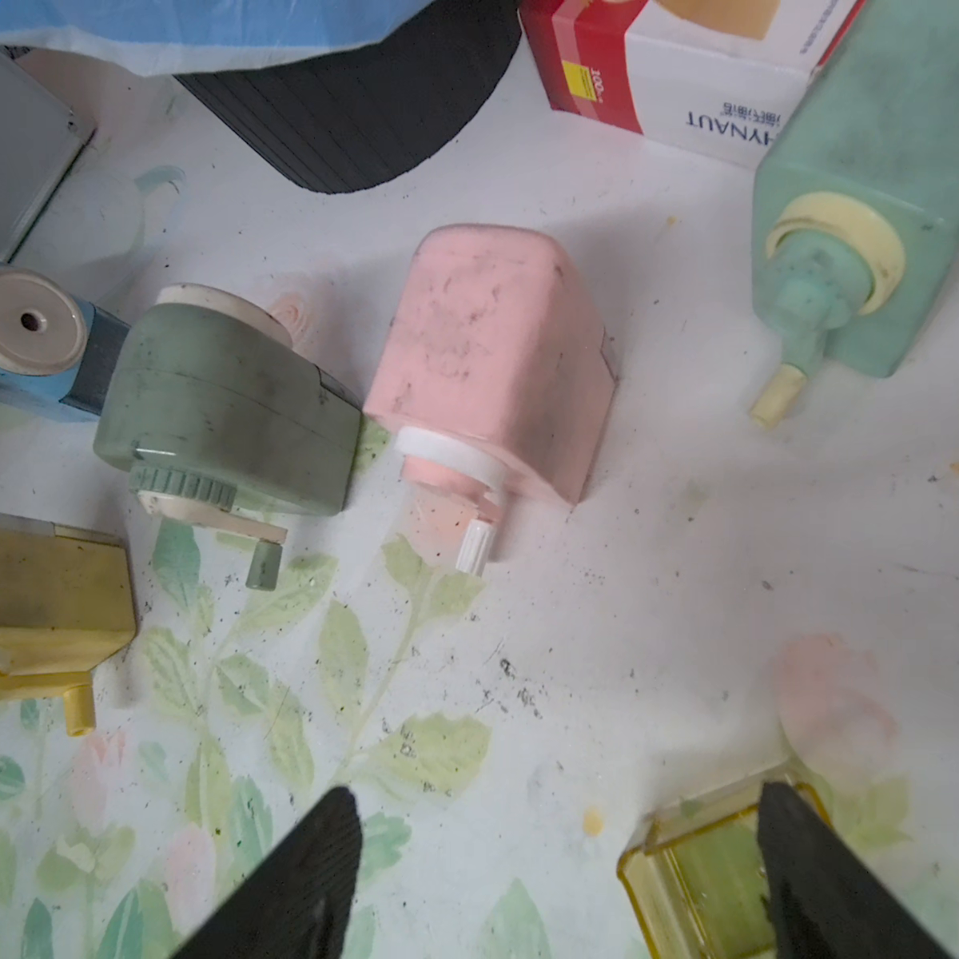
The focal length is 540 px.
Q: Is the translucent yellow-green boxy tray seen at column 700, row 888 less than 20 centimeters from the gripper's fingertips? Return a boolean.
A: True
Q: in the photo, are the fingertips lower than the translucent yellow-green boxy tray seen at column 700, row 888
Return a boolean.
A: False
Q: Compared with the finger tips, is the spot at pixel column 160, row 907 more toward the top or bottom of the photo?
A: Bottom
